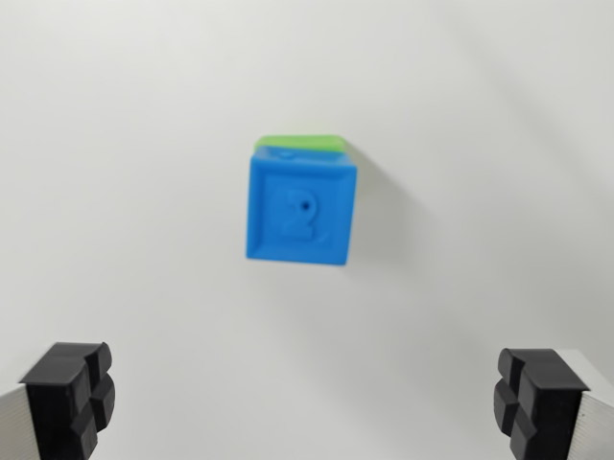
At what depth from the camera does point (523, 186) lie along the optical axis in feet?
1.143

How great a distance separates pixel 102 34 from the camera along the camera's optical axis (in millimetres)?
314

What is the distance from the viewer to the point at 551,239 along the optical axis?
36.1 centimetres

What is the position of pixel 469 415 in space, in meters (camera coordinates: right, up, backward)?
(0.128, -0.153, -0.405)

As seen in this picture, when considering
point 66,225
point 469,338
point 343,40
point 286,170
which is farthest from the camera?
point 469,338

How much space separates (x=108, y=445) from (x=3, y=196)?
21.5 cm

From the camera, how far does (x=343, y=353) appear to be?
1.261 feet

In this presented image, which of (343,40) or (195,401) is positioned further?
(195,401)

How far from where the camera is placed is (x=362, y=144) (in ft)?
1.104

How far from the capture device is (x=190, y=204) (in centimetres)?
34.7

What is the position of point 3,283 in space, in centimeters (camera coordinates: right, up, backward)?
(-23.0, -3.8, -36.1)

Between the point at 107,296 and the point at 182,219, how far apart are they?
3.32 inches

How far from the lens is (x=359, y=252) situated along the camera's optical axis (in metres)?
0.360

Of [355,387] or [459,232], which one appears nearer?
[459,232]

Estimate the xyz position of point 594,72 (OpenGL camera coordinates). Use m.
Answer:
(0.187, 0.107, -0.327)

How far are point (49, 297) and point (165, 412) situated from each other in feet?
0.421

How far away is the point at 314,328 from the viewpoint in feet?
1.238

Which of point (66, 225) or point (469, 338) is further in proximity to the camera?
point (469, 338)

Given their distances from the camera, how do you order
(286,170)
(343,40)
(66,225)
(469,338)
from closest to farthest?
(286,170) → (343,40) → (66,225) → (469,338)

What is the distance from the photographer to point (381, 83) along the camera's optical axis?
325 mm

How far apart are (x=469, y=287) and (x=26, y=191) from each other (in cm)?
32.8

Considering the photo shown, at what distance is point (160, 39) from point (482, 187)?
0.239 meters

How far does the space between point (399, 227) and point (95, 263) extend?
8.83 inches
